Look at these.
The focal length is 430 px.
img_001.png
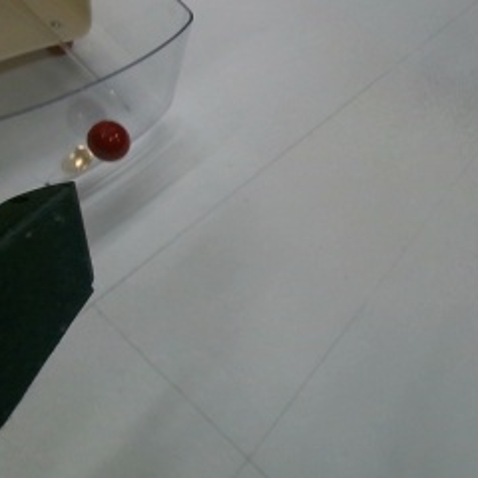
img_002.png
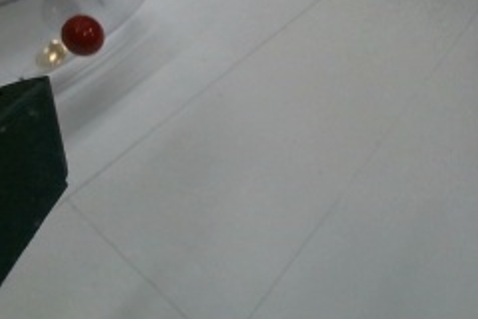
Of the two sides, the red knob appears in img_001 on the left.
